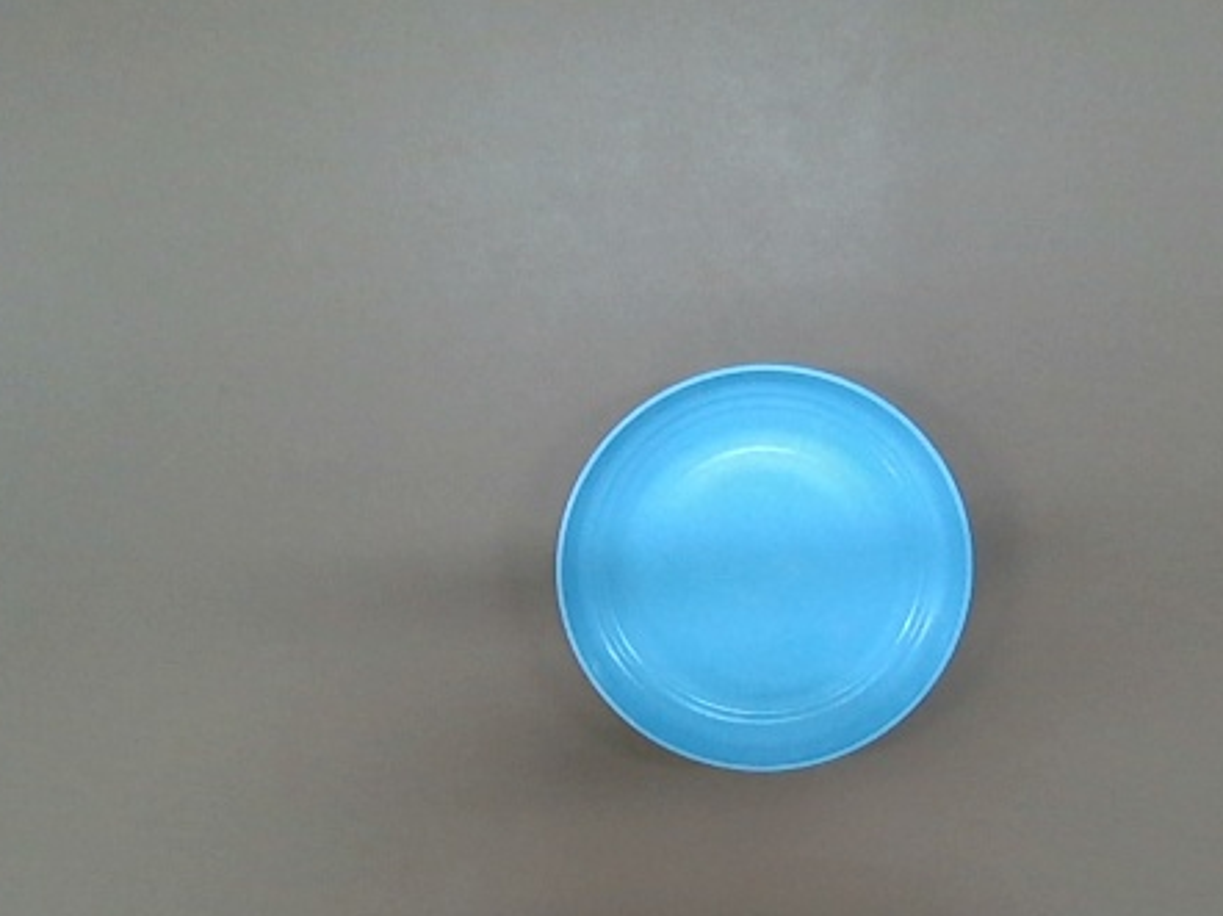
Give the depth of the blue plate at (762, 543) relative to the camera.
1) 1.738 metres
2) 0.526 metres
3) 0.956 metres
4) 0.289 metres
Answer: 2
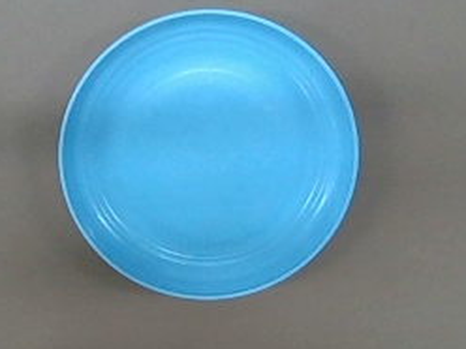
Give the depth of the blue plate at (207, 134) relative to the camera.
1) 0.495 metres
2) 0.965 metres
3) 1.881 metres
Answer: 1
